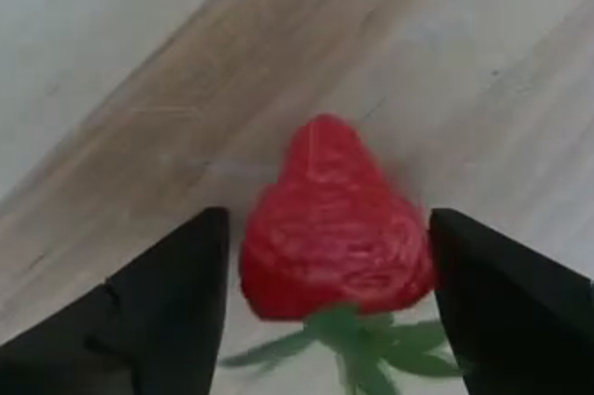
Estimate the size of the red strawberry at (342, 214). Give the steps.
True size ≈ 2.4 cm
Edge pixels: (249, 222), (415, 208)
Size in pixels = √((415 − 249)² + (222 − 208)²) = 167 px
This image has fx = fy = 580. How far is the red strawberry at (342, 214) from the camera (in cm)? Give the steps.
Distance = focal length × true size / size in pixels = 580 × 2.4 / 167 = 8.3 cm
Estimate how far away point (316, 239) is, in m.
0.077
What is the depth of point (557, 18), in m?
0.091
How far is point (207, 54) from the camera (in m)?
0.086
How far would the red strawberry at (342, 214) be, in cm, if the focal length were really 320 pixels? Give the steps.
Distance = focal length × true size / size in pixels = 320 × 2.4 / 167 = 4.6 cm
